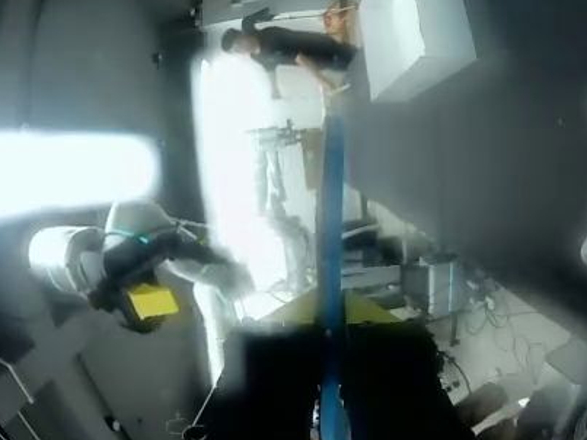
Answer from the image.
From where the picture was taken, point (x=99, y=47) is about 8.3 ft away.
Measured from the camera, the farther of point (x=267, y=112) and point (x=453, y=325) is point (x=267, y=112).
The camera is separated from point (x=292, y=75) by 14.5 ft.
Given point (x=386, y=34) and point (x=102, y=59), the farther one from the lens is point (x=102, y=59).
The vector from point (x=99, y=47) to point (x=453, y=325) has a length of 14.6 ft.
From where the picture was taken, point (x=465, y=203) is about 1.7 ft away.
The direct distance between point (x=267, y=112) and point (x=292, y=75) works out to 2.4 ft.
